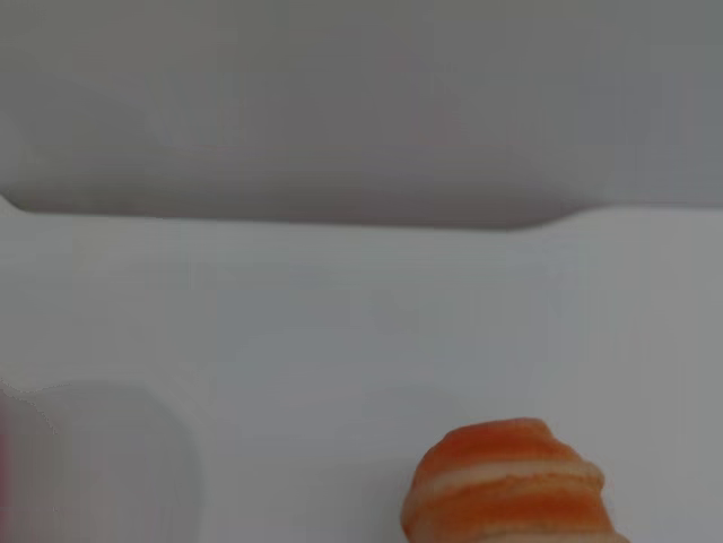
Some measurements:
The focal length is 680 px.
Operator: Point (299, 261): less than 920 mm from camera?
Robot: Yes.
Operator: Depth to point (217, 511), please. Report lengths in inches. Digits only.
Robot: 12
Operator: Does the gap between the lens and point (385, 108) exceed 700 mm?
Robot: No.
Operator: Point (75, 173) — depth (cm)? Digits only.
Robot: 45
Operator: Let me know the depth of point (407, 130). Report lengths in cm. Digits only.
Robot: 37
